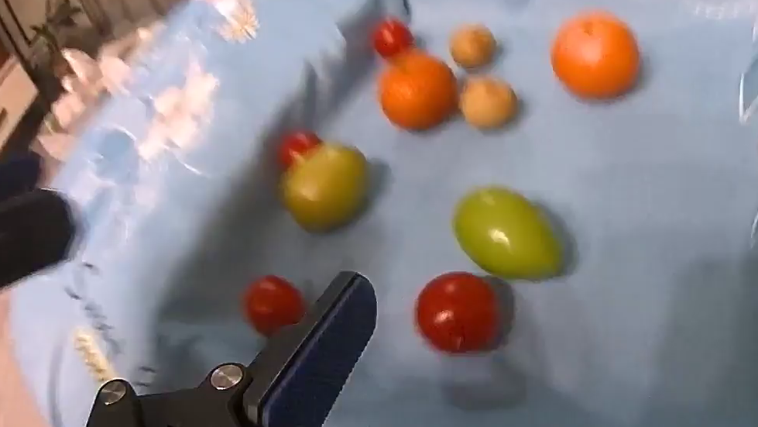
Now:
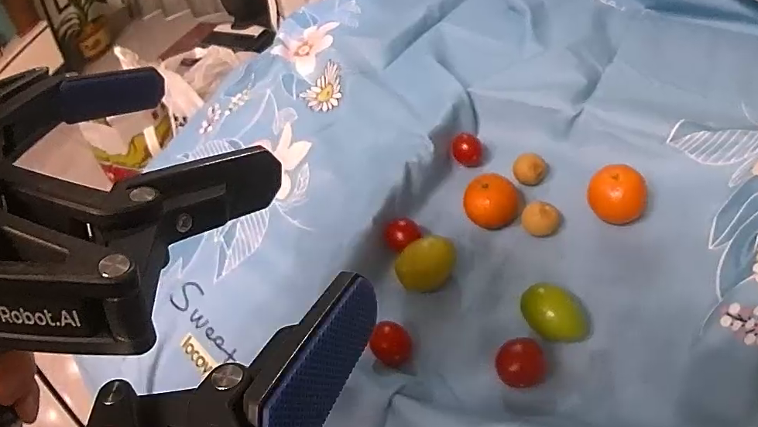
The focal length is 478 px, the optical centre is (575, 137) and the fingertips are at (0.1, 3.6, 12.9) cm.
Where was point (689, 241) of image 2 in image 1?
[711, 113]
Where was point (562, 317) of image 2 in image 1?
[521, 239]
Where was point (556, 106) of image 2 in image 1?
out of view
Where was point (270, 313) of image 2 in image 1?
[153, 286]
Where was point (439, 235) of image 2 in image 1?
[345, 147]
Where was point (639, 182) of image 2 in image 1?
[625, 35]
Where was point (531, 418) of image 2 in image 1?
[483, 402]
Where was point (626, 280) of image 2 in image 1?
[624, 175]
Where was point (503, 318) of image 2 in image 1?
[434, 252]
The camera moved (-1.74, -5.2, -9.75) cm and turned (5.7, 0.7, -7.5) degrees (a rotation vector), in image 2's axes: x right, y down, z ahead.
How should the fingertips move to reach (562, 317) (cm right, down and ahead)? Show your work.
In image 1: (521, 239)
Lens distortion: small
Corrected for the turn = (521, 239) rotated by (-5.7, -0.7, 7.5) degrees = (497, 281)
Shift in x = 497 − 562 = -65 px
Pixels from centre = 497 − 575 = -78 px
Depth = (focal length × move right − pixels from centre × move ahead) / shift = (478 × (-1.74) − (-78) × (-9.75)) / (-65) = (-831.72 − 760.5) / (-65) = -1592.22 / (-65) = 24.5 cm
Right of the camera ≈ -0.7 cm
Down from the camera ≈ 9.7 cm
Offset = (right, down, depth) − fingertips = (-0.7, 9.7, 24.5) − (0.1, 3.6, 12.9) = (-0.8, 6.1, 11.6) cm
Between the fingers? no
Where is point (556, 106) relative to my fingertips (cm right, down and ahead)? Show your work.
In image 1: out of view, so can't triangulate
Depth ≈ 37.0 cm
Right of the camera = (x − centre x) × depth / focal length = (556 − 575) × 37.0 / 478 = -1.5 cm
Down from the camera = (y − centre y) × depth / focal length = (106 − 137) × 37.0 / 478 = -2.4 cm
Offset = (right, down, depth) − fingertips = (-1.5, -2.4, 37.0) − (0.1, 3.6, 12.9) = (-1.6, -6.0, 24.1) cm
Between the fingers? no
